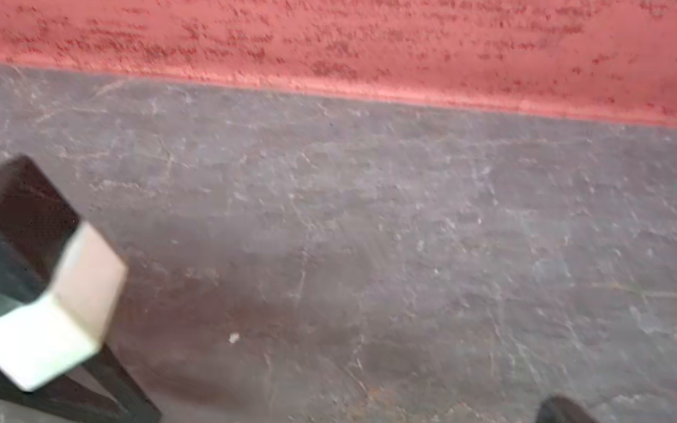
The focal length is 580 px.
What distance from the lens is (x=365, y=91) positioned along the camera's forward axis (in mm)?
616

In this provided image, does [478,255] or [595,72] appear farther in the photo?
[595,72]

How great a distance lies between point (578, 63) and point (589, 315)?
0.803ft

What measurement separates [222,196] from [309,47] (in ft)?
0.635

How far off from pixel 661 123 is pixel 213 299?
444 millimetres

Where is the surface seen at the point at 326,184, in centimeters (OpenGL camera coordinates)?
(-1.3, 2.5, -50.2)

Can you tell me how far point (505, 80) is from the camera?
23.07 inches

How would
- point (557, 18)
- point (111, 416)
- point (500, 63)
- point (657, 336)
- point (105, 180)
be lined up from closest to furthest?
point (111, 416), point (657, 336), point (105, 180), point (557, 18), point (500, 63)

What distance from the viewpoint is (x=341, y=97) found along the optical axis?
0.591 m

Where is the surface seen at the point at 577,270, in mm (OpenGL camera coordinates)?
(161, -33, -447)

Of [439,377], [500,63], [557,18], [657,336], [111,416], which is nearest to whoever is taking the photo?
[111,416]

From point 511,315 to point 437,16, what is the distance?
269 millimetres

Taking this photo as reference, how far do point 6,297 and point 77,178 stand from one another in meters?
0.406

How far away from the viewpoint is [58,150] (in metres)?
0.526

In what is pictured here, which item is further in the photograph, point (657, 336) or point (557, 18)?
point (557, 18)

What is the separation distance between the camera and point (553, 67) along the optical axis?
1.876 ft

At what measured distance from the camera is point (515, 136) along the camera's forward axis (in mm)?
552

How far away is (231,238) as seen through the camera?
1.500ft

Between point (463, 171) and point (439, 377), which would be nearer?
point (439, 377)

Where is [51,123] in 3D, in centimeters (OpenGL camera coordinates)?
(-29.8, 8.5, -55.5)

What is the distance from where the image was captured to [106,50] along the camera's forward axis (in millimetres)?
635

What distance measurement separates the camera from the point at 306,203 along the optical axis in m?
0.486

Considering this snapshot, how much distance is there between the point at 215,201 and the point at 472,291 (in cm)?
20.9
